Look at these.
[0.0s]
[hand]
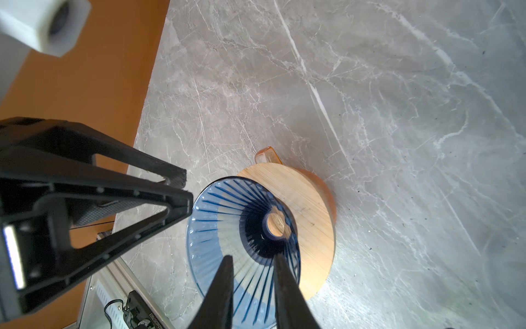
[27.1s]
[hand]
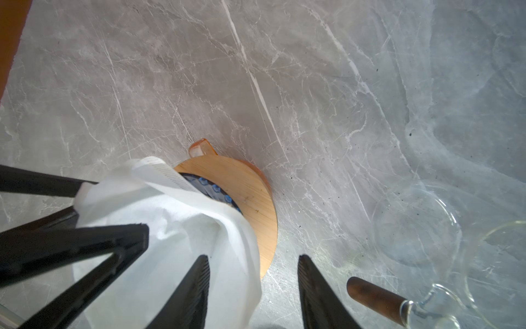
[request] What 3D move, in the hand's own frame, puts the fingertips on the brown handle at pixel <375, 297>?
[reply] right by 11.6cm / down by 10.2cm / forward by 4.0cm
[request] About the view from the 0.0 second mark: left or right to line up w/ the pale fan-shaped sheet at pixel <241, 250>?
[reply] left
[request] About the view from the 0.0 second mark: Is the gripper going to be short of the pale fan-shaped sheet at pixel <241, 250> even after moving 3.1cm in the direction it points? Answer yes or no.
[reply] yes
